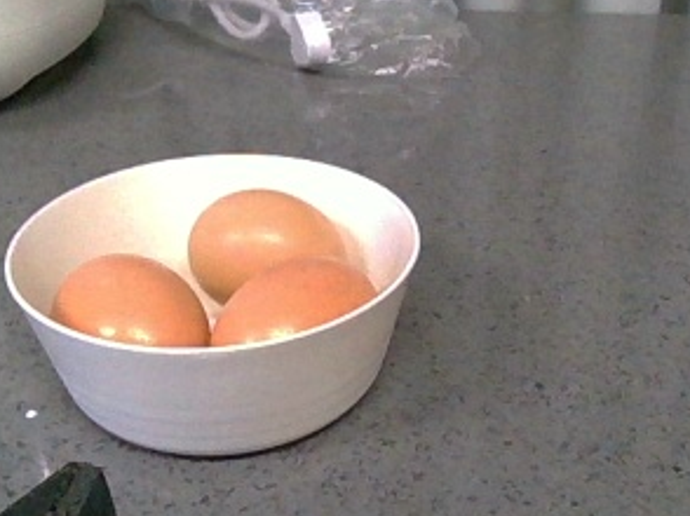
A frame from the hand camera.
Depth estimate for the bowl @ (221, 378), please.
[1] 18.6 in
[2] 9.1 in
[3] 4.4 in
[2]
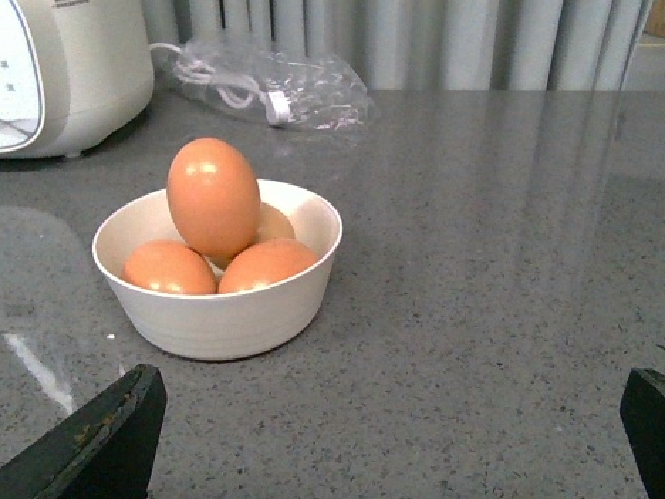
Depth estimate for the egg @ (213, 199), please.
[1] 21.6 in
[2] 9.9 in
[2]
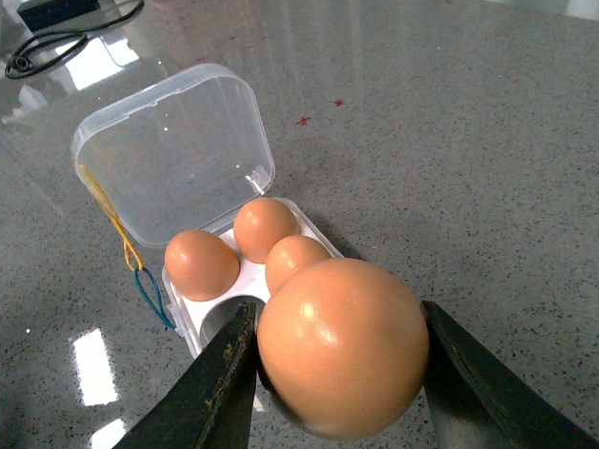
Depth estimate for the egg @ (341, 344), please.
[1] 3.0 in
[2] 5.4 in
[1]
